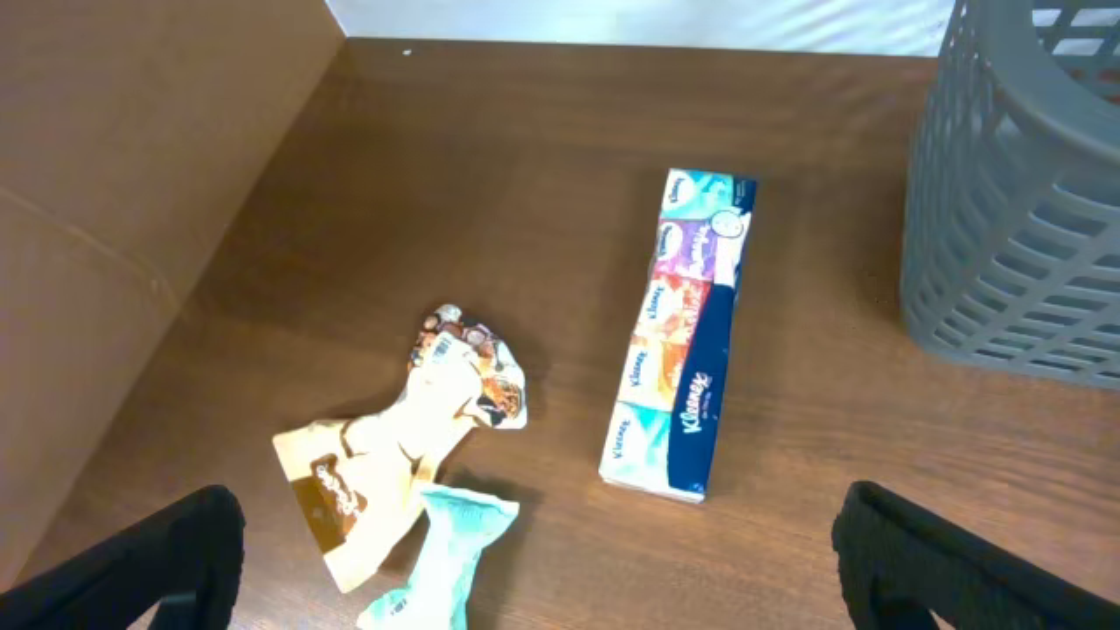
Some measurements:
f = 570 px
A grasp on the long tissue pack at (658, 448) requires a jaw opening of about 7.0 centimeters.
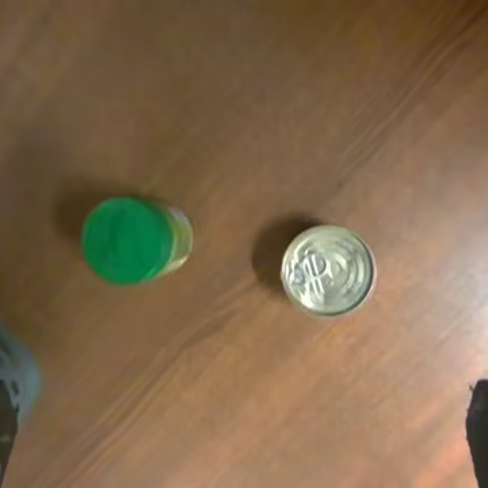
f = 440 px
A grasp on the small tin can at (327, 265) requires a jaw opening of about 7.4 centimeters.
